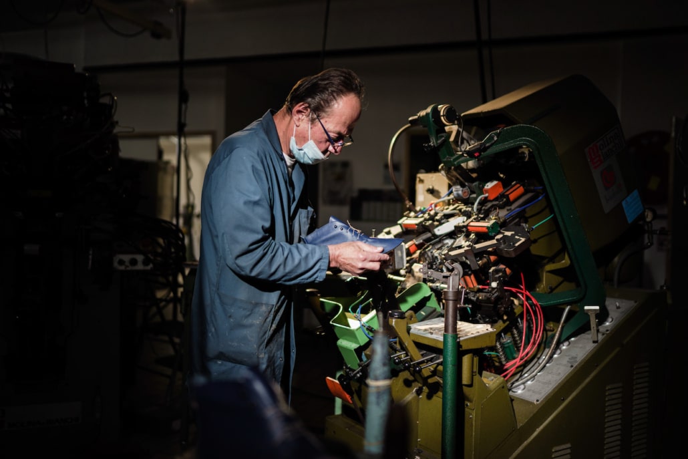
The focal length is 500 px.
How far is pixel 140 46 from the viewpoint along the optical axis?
5.66 metres

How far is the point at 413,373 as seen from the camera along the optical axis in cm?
166

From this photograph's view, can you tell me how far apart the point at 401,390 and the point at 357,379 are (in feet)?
0.55

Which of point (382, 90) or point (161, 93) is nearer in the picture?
point (382, 90)

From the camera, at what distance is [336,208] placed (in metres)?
5.21

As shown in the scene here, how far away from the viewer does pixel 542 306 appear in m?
1.99

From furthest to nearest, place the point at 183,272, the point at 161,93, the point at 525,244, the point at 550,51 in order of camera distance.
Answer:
the point at 161,93 > the point at 550,51 > the point at 183,272 > the point at 525,244

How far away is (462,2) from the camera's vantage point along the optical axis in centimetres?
441

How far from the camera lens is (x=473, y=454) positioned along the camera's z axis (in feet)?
5.25

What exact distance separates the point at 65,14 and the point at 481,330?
450 cm

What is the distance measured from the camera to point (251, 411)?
0.78 meters

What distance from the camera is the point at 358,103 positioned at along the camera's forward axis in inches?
64.5

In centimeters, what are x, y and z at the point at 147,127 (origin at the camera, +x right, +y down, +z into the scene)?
(-240, -125, 609)

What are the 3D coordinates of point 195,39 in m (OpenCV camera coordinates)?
(-1.61, -2.06, 5.38)

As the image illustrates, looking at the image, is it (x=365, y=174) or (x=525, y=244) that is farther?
(x=365, y=174)

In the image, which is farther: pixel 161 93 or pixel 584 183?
pixel 161 93

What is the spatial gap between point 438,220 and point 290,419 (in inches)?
56.1

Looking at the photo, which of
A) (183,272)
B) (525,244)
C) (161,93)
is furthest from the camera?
(161,93)

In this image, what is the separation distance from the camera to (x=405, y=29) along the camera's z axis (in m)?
4.59

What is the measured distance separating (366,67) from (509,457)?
4125 millimetres

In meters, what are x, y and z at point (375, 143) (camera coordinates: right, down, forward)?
(0.31, -0.86, 4.98)

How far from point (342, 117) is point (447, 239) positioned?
723 millimetres

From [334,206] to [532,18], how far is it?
250cm
